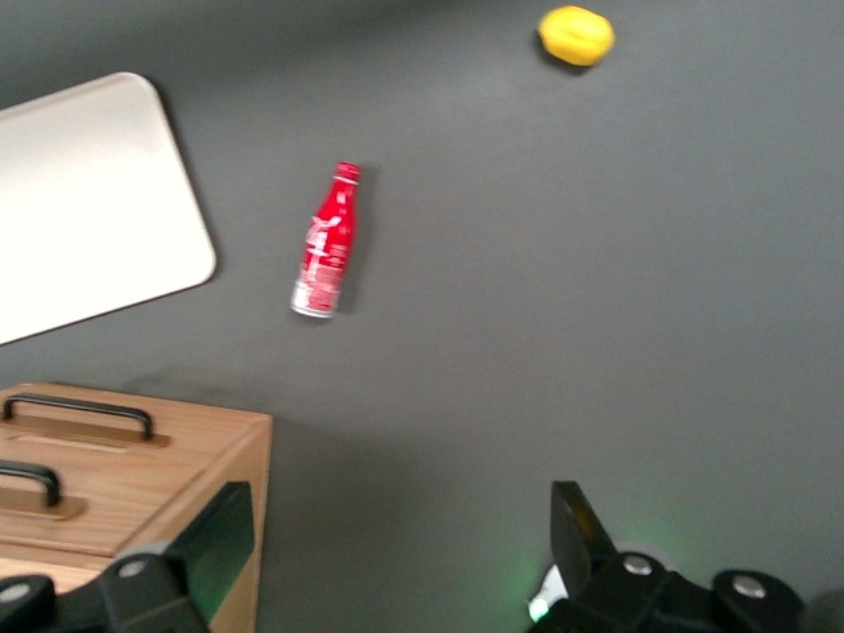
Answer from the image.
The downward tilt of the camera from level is 81°.
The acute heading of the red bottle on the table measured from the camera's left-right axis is 74°.
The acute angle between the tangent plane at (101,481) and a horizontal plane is 89°.
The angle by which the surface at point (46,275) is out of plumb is 88°.
